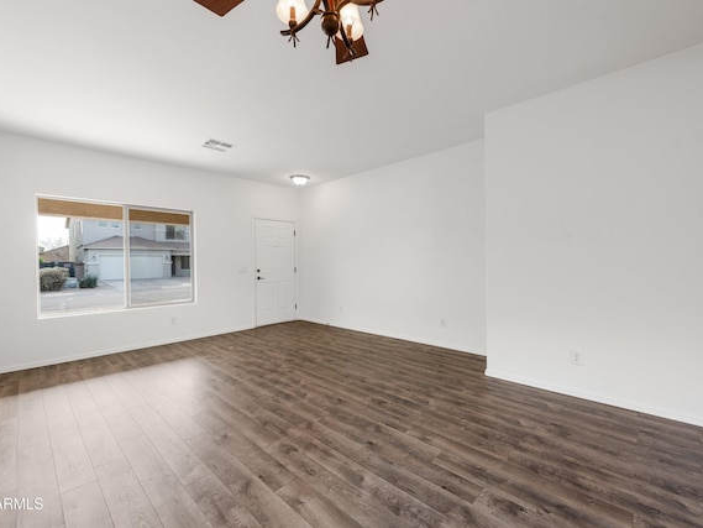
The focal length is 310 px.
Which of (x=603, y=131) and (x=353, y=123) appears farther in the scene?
(x=353, y=123)

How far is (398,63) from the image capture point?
251 cm

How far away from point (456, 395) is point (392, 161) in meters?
3.61

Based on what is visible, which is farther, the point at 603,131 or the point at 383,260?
the point at 383,260

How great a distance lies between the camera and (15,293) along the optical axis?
370cm

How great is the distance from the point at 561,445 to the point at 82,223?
5.93 metres

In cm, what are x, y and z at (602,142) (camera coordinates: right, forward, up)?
(224, 278, 108)

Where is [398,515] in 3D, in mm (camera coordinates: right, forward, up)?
(239, 1584, -1278)

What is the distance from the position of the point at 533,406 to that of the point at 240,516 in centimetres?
246

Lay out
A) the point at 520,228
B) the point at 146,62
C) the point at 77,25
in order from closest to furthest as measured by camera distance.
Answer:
the point at 77,25 → the point at 146,62 → the point at 520,228

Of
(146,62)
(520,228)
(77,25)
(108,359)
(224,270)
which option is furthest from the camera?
(224,270)

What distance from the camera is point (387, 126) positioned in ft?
12.2

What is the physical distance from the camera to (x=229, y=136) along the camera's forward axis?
151 inches

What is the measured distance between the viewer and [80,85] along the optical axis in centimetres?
270

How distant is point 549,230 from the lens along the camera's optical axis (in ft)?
10.0

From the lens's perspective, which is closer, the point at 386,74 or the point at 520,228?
the point at 386,74

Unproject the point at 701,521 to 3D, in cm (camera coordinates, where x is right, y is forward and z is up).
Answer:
(174, 155, -128)

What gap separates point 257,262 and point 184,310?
1.56 metres

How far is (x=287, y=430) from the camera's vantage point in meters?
2.38

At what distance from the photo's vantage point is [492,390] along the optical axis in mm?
3083

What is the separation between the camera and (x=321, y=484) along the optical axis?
5.95 feet

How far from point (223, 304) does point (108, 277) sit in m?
1.71

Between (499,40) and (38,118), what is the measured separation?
4.53m
